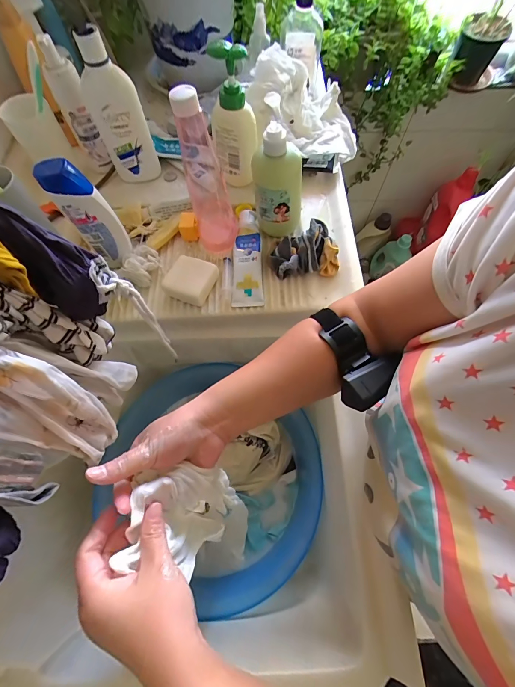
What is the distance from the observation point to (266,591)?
44.9 centimetres

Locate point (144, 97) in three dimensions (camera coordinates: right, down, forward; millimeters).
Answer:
(-248, -539, 664)

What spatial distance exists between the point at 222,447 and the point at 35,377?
0.167 meters

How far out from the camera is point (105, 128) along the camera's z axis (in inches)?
18.18

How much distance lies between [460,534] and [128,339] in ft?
1.548

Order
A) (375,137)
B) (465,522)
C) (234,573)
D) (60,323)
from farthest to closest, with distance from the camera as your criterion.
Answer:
(375,137) → (234,573) → (60,323) → (465,522)

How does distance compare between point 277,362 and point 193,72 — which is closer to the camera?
point 277,362

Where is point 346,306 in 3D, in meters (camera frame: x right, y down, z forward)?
(0.095, -0.040, 0.324)

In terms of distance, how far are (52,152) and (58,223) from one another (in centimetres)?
13.7

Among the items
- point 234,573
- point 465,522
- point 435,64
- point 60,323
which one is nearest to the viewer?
point 465,522

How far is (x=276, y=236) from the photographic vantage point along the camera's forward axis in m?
0.501

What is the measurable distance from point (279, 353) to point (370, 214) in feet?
5.055

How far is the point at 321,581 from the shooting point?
1.500 feet

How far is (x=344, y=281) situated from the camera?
46.1 centimetres

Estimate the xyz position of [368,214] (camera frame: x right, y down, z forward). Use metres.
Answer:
(0.570, -0.667, 1.562)

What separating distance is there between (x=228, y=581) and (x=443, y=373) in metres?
0.478

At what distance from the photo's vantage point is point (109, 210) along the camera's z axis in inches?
16.32

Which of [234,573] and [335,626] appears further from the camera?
[234,573]

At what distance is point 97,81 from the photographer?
1.327ft

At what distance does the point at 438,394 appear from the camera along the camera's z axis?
0.218 metres

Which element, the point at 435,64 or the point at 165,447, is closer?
the point at 165,447

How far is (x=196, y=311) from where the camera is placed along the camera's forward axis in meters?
0.456

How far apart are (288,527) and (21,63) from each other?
866 mm
